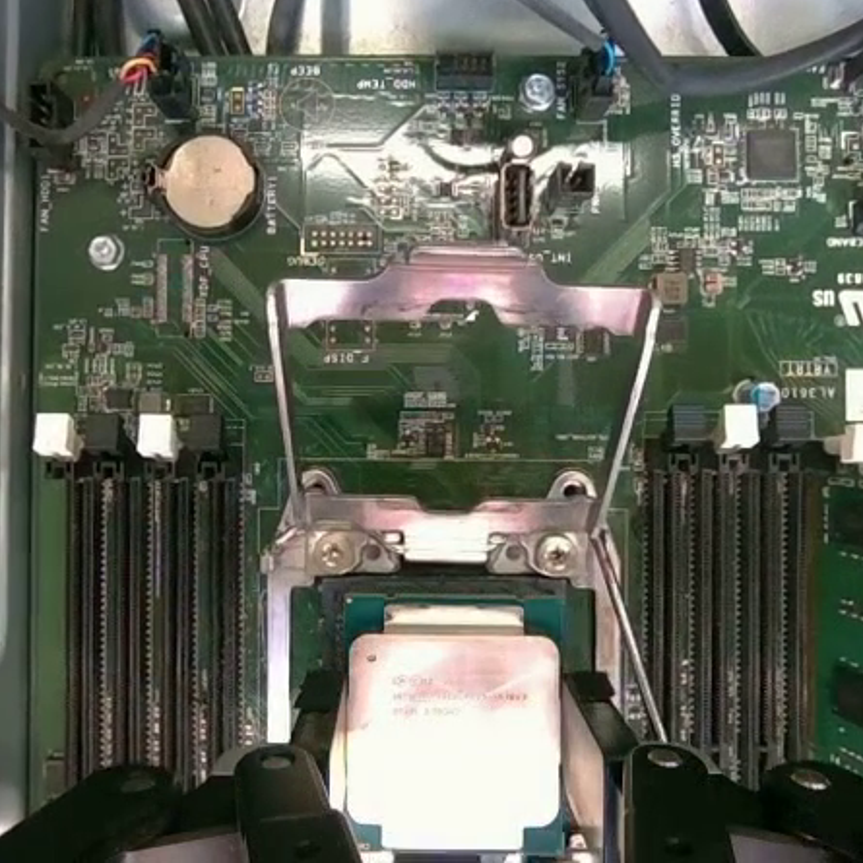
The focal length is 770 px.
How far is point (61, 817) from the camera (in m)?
0.095
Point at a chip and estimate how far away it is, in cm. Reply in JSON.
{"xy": [770, 146], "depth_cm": 16.8}
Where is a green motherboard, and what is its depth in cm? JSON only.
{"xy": [827, 233], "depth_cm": 16.8}
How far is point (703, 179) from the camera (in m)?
0.168
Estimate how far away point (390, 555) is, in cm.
16.2
